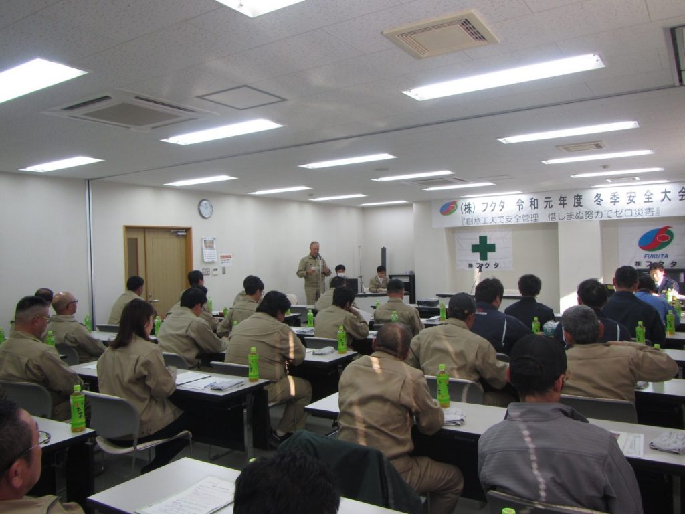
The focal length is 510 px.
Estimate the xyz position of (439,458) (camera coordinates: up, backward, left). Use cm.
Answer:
(-116, -295, -56)

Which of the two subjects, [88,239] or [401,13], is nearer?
[401,13]

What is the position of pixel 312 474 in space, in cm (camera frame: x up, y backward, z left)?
(-42, -98, 6)

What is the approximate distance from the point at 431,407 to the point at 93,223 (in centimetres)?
693

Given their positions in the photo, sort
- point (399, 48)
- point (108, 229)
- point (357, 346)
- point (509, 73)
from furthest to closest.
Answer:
point (108, 229)
point (357, 346)
point (509, 73)
point (399, 48)

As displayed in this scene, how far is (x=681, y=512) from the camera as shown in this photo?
2.38 metres

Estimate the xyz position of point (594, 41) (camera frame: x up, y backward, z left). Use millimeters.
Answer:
(1245, -2969, -1457)

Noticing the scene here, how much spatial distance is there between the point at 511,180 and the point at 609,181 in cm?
171

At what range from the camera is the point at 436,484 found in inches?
97.3

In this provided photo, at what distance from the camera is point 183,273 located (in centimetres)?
918

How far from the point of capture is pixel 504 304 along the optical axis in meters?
8.62

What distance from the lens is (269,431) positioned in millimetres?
4094

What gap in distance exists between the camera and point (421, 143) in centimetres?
561

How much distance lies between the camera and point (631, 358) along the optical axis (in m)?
2.71

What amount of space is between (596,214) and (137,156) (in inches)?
306

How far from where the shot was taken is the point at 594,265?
9531 millimetres

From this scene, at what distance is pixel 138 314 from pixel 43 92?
68.0 inches

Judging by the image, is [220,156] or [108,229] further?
[108,229]

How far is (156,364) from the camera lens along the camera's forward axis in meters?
3.10

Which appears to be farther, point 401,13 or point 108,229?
point 108,229

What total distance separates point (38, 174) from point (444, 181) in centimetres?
609

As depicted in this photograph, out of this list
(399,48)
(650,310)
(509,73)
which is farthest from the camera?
(650,310)

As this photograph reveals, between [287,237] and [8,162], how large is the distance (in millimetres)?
5923
